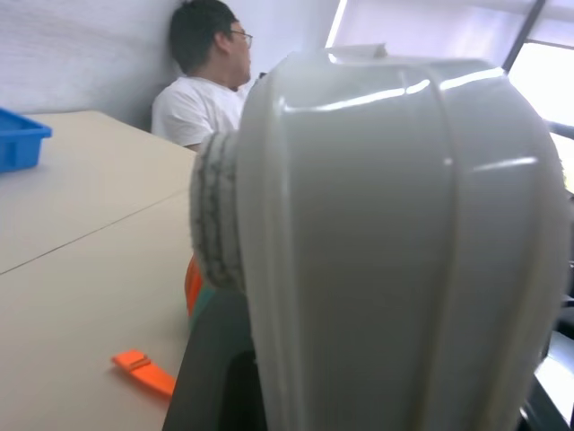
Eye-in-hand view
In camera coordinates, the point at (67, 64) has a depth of 28.9 inches.
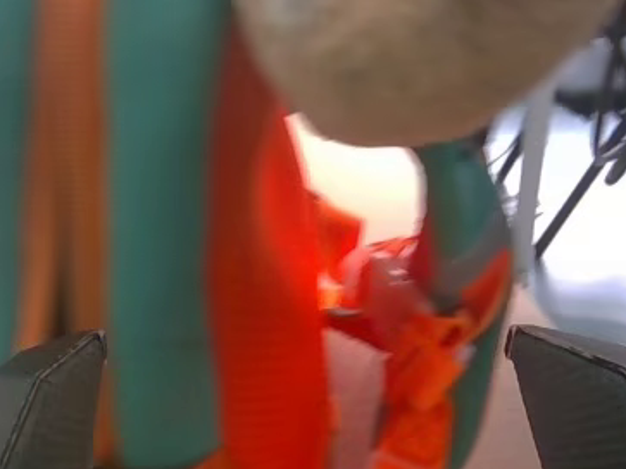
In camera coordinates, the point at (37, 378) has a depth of 2.9 inches.
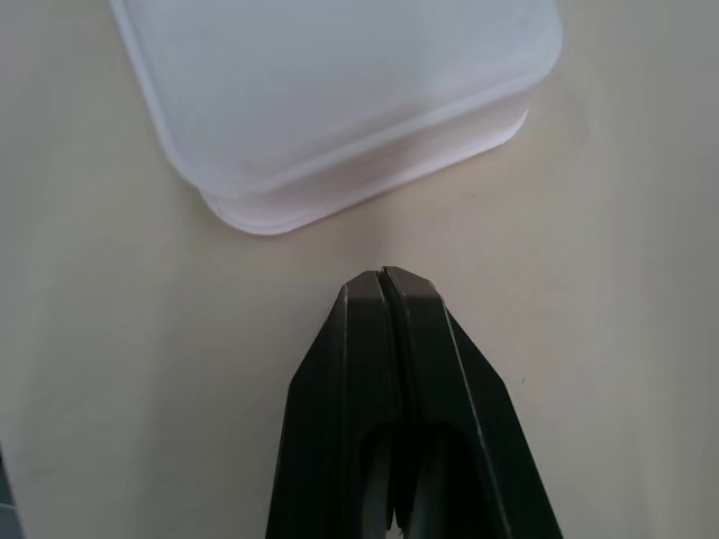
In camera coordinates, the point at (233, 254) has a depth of 4.3 inches.
